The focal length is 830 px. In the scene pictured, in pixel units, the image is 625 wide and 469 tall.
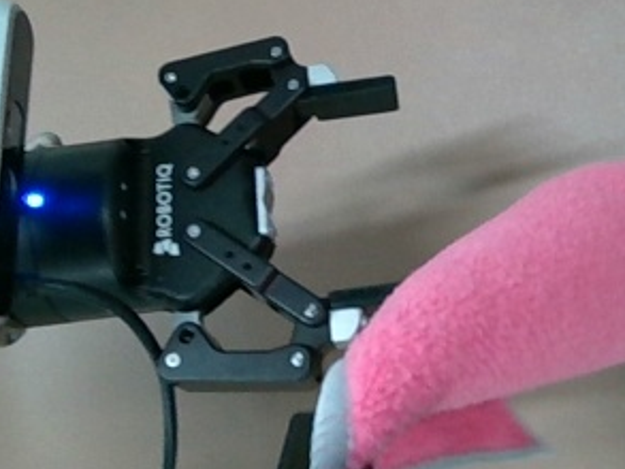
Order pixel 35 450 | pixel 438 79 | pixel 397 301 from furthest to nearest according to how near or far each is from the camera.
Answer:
pixel 35 450 → pixel 438 79 → pixel 397 301

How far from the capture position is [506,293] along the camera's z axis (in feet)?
0.522

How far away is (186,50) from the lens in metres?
0.630

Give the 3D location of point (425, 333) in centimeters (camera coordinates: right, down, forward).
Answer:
(2.1, 1.8, 15.2)

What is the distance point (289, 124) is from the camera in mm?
360

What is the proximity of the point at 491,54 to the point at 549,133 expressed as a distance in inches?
2.48

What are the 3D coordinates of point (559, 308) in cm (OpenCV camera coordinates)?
(4.9, 1.5, 16.2)

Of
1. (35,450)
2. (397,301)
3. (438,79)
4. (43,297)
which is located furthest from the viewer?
(35,450)

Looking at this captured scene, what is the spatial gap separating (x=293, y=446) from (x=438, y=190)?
392 millimetres

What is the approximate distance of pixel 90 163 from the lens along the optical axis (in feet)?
1.100

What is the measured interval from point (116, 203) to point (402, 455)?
20.7cm

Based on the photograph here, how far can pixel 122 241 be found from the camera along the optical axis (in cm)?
33.2

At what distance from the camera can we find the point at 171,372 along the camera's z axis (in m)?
0.354

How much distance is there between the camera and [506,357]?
0.156 m

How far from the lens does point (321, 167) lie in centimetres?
57.2

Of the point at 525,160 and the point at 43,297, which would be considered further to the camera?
the point at 525,160

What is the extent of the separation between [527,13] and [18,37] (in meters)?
0.301

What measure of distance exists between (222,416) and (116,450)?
4.28 inches

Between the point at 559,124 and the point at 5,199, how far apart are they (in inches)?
12.35

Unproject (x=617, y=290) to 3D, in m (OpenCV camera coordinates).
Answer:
(0.064, 0.012, 0.169)

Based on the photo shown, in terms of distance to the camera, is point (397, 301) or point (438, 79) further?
point (438, 79)

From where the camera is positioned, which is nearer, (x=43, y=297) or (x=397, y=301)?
(x=397, y=301)

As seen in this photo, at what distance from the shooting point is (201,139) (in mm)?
347
